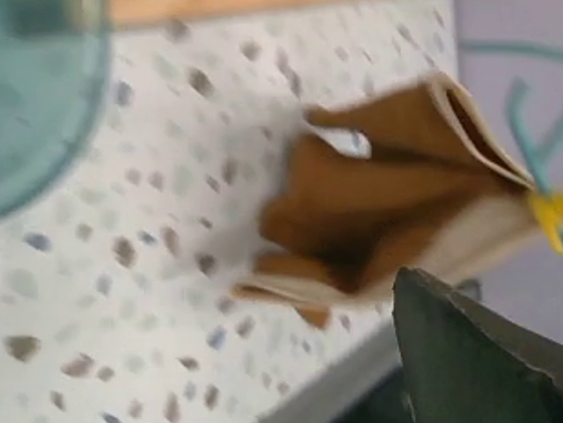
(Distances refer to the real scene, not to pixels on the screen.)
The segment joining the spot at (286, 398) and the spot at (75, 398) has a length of 218 mm.
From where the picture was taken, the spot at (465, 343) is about 111 mm away.
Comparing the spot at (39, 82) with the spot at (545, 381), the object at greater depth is the spot at (39, 82).
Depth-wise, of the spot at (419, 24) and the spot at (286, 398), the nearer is the spot at (286, 398).
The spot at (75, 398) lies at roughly 423 mm from the camera.
